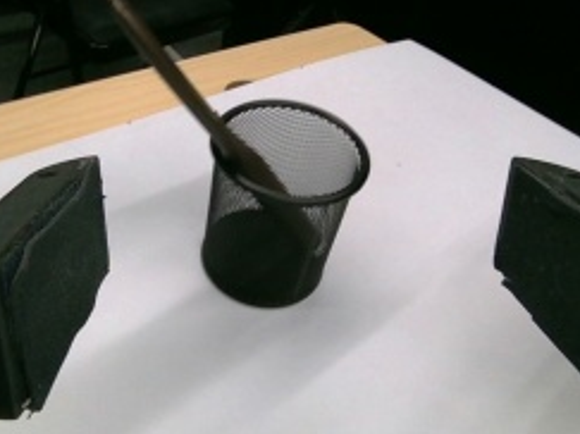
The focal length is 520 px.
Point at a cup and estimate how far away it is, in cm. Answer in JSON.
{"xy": [270, 227], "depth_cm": 27.8}
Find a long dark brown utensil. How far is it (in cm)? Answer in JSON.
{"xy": [239, 156], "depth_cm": 26.3}
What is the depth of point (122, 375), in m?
0.280
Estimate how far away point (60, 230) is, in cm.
8.4
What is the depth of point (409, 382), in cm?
30.5
